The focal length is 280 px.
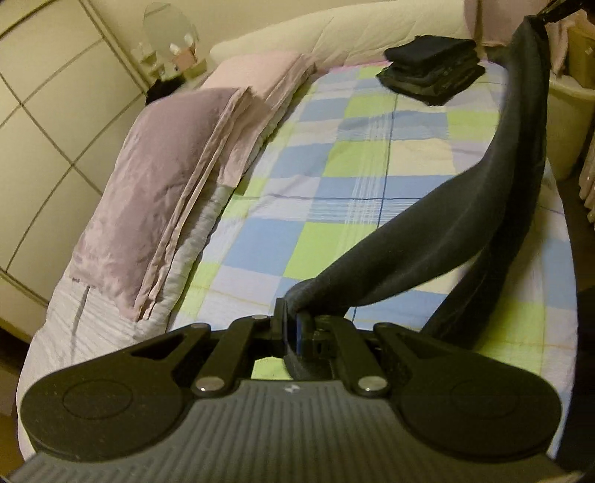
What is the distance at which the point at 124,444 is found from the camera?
0.116 ft

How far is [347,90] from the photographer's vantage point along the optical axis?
88.1 cm

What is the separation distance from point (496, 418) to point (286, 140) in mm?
867

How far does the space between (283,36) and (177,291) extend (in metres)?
1.18

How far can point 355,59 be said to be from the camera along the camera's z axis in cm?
96.0

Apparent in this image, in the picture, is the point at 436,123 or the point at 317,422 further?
the point at 436,123

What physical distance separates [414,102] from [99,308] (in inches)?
41.65

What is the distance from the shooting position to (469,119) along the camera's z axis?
58.2 centimetres

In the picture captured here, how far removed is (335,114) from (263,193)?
14.19 inches

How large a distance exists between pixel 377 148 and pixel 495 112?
388 millimetres

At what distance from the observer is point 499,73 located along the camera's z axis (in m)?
0.65

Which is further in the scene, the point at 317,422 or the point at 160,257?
the point at 160,257

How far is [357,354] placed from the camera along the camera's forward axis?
0.255 feet

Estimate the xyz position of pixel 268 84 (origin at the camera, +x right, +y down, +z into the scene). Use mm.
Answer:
(-90, -522, 788)

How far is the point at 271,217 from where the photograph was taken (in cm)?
65.8

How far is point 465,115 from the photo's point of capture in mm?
595

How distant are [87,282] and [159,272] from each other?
305mm

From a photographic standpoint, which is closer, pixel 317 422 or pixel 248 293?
pixel 317 422

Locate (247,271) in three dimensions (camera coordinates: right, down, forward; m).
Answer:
(-0.104, 0.057, 0.591)

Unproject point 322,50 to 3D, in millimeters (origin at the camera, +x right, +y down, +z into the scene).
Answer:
(114, -845, 980)

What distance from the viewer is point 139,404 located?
0.159 feet
